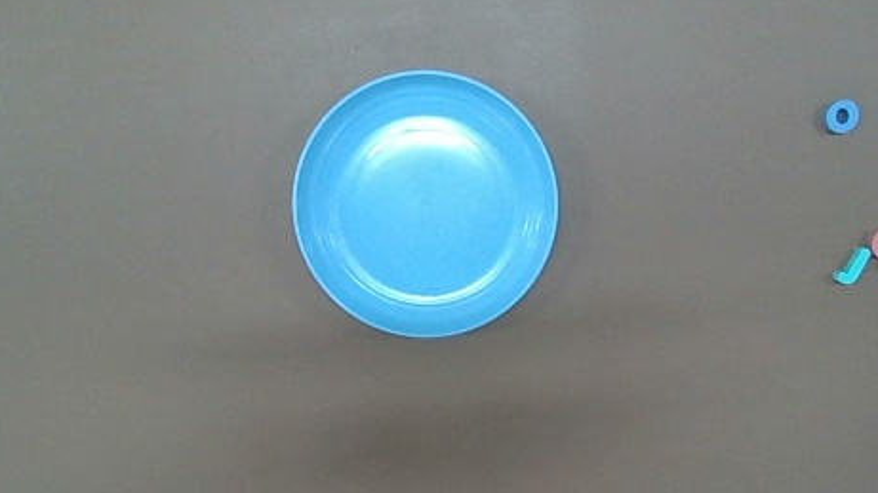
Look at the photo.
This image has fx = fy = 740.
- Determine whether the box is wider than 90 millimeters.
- No box in view
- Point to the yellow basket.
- Not in frame
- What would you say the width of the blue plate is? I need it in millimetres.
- 199 millimeters
